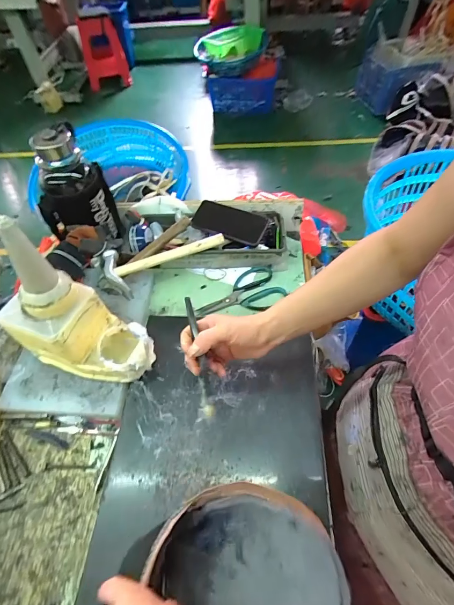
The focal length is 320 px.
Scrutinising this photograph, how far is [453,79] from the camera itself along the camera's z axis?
128.1cm

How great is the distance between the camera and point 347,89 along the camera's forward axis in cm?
221.1

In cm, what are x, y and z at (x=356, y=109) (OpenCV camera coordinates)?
(91.2, -135.8, 224.6)

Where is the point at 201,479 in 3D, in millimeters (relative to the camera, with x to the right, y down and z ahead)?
(-36, 250, 451)

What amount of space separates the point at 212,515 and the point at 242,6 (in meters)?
2.631

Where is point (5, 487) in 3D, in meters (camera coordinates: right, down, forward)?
(-0.326, 0.272, 0.469)

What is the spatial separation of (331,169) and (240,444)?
1800 millimetres

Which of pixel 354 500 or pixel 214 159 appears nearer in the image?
pixel 354 500

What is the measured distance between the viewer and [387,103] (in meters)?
2.249

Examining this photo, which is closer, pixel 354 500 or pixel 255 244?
pixel 354 500

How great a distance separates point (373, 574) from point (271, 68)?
2709 millimetres

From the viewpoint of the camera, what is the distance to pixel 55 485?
0.475 meters

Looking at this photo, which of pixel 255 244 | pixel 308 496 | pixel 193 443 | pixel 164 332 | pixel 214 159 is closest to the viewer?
pixel 308 496

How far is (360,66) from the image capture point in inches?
87.07

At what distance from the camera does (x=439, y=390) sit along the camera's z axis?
26.0 cm

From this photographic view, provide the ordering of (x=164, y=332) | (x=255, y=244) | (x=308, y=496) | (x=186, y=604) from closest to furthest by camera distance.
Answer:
(x=186, y=604), (x=308, y=496), (x=164, y=332), (x=255, y=244)

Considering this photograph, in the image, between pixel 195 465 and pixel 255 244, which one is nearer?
pixel 195 465

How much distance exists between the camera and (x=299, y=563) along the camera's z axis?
372 millimetres

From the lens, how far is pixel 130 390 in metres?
0.534

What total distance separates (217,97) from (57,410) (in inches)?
94.04

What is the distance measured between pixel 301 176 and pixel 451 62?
4.273 feet

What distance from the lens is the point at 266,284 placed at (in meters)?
0.665

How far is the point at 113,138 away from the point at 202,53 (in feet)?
4.508
